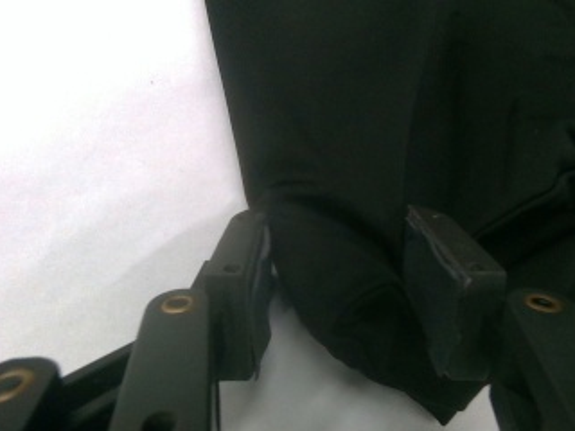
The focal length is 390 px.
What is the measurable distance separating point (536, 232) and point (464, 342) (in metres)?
0.055

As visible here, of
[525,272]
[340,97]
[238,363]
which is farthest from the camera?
[340,97]

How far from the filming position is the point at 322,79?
0.407 ft

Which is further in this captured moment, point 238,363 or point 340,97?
point 340,97

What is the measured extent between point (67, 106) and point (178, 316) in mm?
100

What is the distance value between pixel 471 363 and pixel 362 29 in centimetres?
11.3

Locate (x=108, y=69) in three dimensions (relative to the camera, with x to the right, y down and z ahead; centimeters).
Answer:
(-6.2, -5.1, 13.6)

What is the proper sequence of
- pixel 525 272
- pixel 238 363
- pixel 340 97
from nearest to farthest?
pixel 238 363 < pixel 525 272 < pixel 340 97

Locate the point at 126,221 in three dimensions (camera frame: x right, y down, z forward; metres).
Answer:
(-0.047, 0.002, 0.116)

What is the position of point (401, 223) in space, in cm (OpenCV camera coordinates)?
(3.0, 0.2, 10.2)

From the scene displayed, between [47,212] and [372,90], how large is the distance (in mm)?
105

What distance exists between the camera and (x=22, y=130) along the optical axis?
0.124 m

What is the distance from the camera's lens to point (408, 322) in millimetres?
87

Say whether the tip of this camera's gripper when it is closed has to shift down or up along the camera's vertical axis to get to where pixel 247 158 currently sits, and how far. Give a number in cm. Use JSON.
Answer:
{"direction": "up", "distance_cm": 2.3}

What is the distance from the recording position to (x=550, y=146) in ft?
0.394

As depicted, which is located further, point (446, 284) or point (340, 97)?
point (340, 97)

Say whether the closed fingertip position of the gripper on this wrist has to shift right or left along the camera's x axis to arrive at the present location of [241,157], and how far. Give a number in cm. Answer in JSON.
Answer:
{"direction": "left", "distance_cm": 2.6}

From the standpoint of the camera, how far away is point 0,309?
0.103m

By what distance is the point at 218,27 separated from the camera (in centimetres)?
13.4

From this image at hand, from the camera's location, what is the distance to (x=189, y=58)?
141mm

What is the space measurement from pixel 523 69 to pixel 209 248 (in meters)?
0.129

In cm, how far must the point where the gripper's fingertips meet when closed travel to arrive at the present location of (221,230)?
3.3

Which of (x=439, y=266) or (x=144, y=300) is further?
(x=144, y=300)

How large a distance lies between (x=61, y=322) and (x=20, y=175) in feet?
0.156

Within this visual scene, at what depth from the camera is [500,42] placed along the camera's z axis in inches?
5.67

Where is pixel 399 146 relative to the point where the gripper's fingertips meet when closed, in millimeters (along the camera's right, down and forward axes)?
(20, -28, 0)

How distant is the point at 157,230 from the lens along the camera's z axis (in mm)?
115
